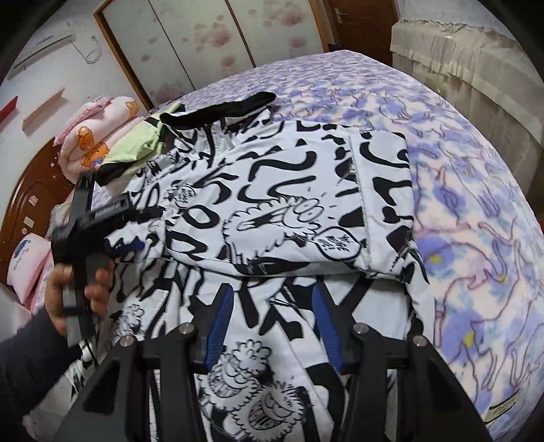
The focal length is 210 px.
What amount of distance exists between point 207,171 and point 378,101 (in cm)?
40.2

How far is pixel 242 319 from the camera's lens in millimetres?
175

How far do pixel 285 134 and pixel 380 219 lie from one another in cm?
24.7

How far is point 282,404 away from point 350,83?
0.686 metres

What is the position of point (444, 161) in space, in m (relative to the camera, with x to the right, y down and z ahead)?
(0.252, -0.106, 0.214)

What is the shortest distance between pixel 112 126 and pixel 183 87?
1.204 m

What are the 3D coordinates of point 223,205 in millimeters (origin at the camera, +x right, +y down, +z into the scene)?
(-70, -41, 294)

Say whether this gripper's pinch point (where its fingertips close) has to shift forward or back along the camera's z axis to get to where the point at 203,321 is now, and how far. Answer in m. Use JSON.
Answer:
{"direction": "back", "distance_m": 0.045}

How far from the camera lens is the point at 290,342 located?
15.5cm

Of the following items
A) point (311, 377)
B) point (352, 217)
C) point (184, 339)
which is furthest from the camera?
point (352, 217)

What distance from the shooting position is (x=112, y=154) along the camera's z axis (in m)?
0.453

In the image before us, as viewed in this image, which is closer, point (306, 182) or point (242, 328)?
point (242, 328)

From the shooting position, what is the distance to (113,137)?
0.941 meters

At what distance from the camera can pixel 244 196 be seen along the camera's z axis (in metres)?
0.293

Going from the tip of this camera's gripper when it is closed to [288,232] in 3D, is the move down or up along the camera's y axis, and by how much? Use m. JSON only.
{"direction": "up", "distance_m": 0.039}

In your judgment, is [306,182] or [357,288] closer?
[357,288]

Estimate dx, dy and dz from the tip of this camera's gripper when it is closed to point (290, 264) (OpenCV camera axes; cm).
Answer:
(1.6, -0.8, 6.4)

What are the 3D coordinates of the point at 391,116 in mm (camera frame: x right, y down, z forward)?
(230, -228, 308)

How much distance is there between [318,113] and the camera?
0.376 m

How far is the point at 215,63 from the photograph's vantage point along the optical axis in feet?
4.901

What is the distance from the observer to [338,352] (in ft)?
0.226

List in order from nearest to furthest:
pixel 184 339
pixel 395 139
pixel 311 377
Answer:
pixel 184 339 < pixel 311 377 < pixel 395 139

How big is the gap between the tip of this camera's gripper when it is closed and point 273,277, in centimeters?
7.5

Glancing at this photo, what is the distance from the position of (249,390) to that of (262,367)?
2.5 centimetres

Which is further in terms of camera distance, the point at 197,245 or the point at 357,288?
the point at 197,245

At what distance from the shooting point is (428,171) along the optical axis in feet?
0.705

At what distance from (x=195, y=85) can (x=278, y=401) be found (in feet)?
8.126
